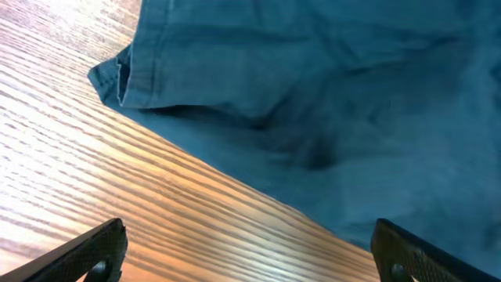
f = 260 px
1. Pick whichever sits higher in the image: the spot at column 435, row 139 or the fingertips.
The spot at column 435, row 139.
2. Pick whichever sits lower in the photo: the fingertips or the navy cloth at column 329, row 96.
The fingertips.
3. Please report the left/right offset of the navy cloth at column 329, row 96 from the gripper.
Right by 63 millimeters.
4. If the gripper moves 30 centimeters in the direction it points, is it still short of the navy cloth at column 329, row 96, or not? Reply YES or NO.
NO.
